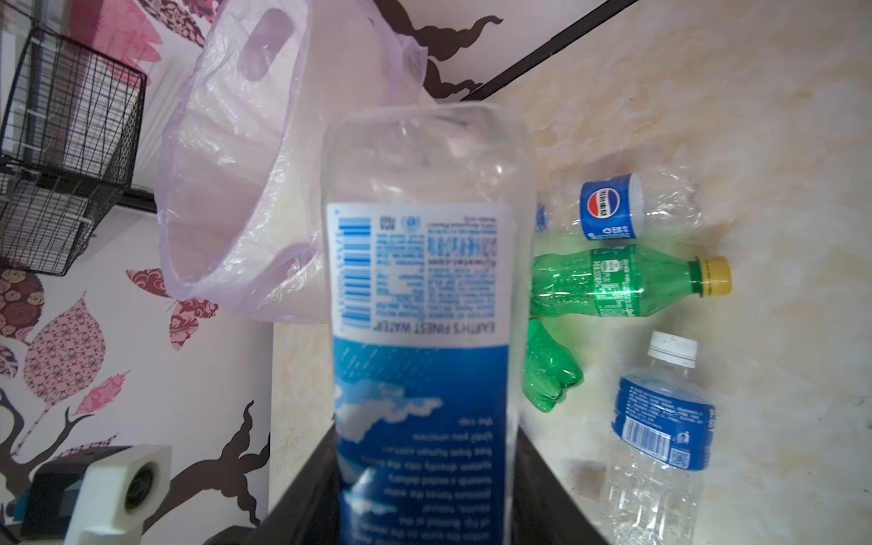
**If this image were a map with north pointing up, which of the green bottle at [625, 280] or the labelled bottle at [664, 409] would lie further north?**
the green bottle

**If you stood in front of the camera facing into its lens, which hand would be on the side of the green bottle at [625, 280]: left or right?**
left

